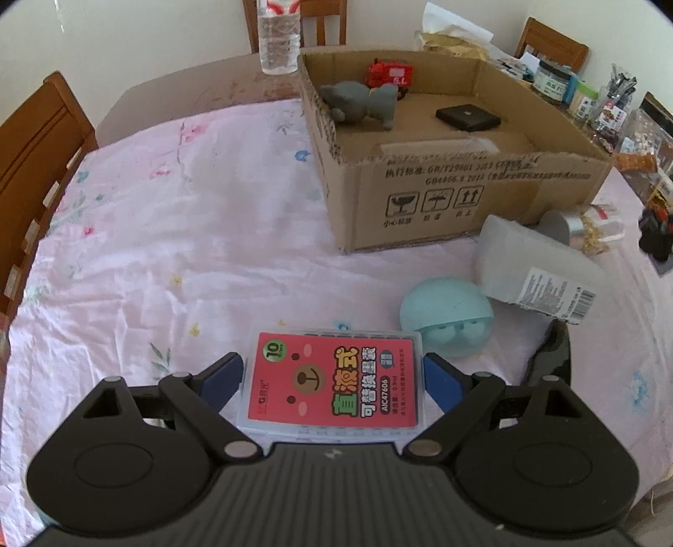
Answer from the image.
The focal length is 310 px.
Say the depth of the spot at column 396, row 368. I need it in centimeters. approximately 14.0 centimeters
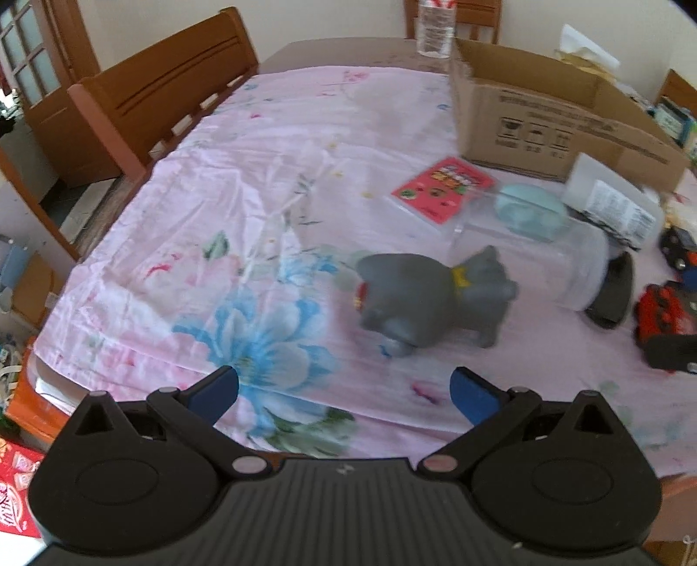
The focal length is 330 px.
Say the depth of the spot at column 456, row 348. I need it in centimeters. approximately 16.3 centimeters
